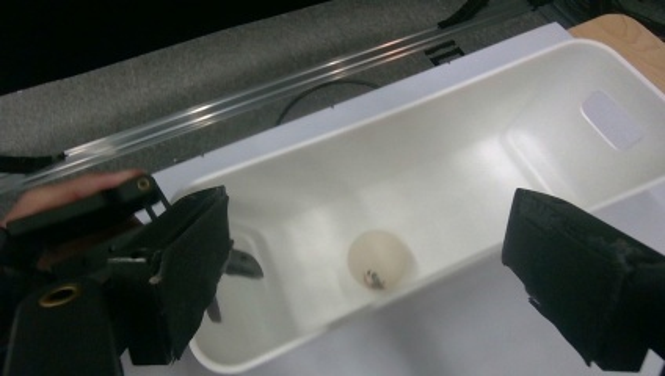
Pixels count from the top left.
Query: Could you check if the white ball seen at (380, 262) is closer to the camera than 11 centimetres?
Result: No.
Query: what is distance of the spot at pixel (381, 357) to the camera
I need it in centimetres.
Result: 22.9 centimetres.
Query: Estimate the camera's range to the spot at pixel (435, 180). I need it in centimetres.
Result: 27.9 centimetres.
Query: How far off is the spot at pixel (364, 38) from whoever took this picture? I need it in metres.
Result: 1.315 metres.
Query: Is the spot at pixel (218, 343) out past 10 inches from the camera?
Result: No.
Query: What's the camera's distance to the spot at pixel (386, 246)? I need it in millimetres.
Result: 260 millimetres.
